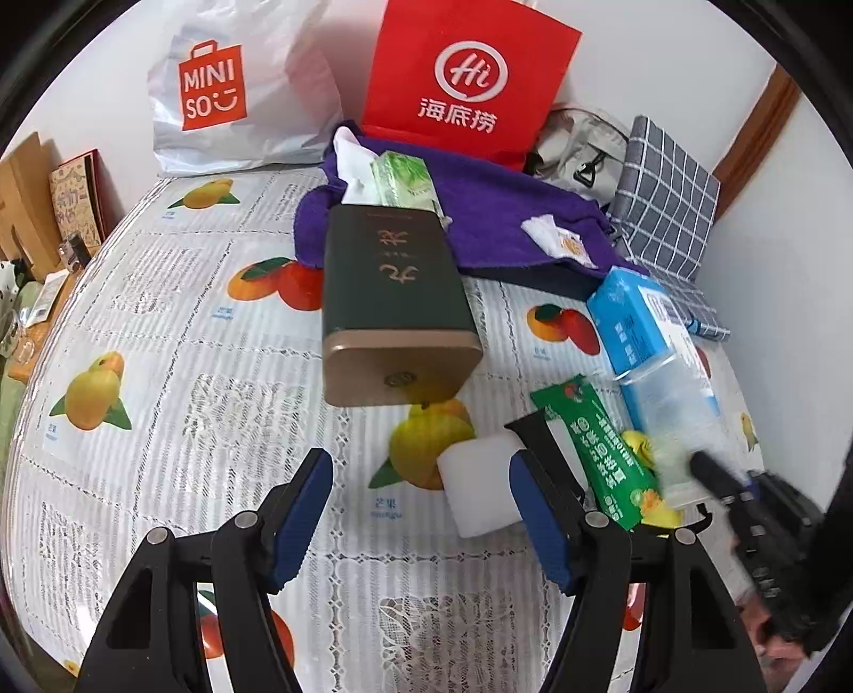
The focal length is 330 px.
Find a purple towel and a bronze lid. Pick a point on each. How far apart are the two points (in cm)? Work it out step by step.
Purple towel: pixel (495, 212), depth ~ 34.6 cm
Bronze lid: pixel (400, 369), depth ~ 16.3 cm
Difference in the image plane ~ 20.8 cm
Depth difference = 34.6 - 16.3 = 18.3 cm
Total distance = sqrt(difference in the image plane**2 + depth difference**2) = sqrt(20.8**2 + 18.3**2) = 27.7 cm
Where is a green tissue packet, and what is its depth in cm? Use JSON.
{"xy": [404, 178], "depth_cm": 24.5}
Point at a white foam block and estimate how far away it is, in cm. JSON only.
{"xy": [480, 490], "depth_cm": 15.4}
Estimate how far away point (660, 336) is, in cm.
22.2
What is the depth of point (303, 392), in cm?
19.0
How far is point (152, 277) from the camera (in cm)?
20.0
